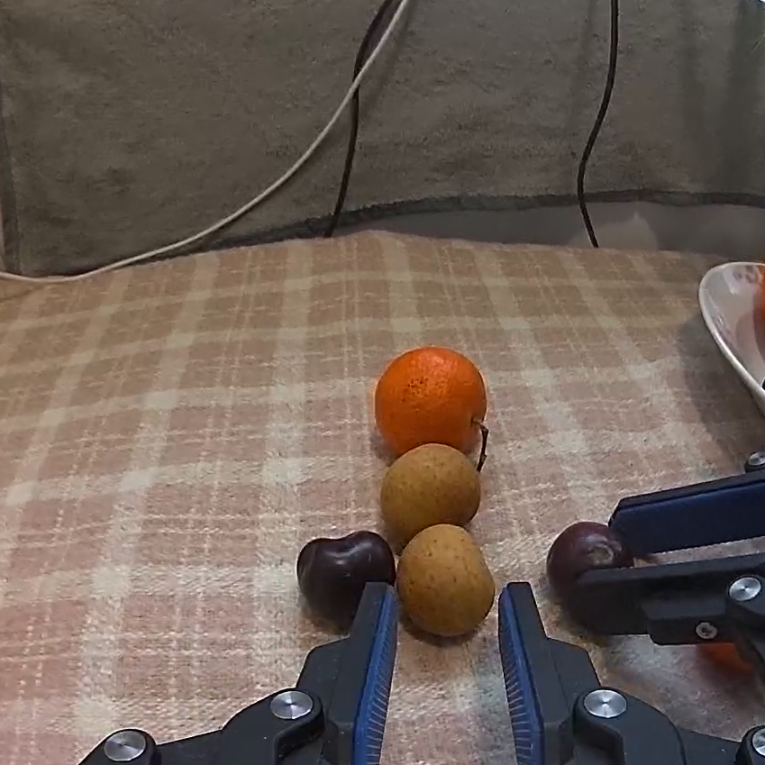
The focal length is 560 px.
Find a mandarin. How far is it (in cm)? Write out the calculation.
Pixel: (430, 401)
Endpoints: (374, 403), (487, 398)
Size in pixels = sqrt((487 - 374)^2 + (403 - 398)^2) = 113 px
Physical size: about 3.5 cm
Depth = focal length * physical size / size in pixels = 560 * 3.5 / 113 = 17.3 cm
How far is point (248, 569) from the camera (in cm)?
14.4
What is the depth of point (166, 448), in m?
0.170
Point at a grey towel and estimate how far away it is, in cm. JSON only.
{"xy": [243, 93], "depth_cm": 22.8}
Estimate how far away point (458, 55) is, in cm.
23.7
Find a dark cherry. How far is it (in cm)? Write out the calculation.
Pixel: (344, 579)
Endpoints: (307, 605), (379, 533)
Size in pixels = sqrt((379 - 307)^2 + (605 - 533)^2) = 102 px
Physical size: about 2.6 cm
Depth = focal length * physical size / size in pixels = 560 * 2.6 / 102 = 14.3 cm
